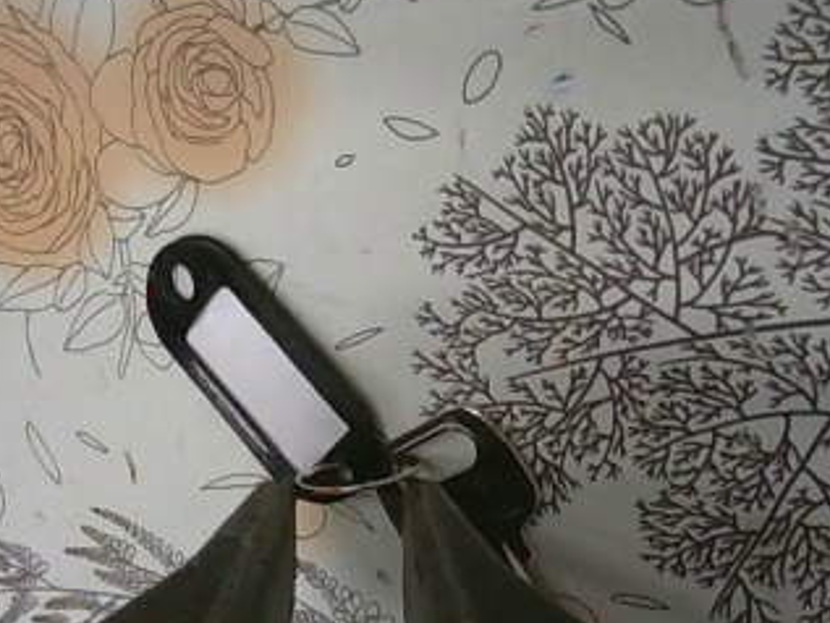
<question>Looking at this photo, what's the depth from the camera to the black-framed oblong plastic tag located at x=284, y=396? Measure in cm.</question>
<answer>15.9 cm</answer>
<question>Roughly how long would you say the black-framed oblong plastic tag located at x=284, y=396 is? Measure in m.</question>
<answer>0.047 m</answer>
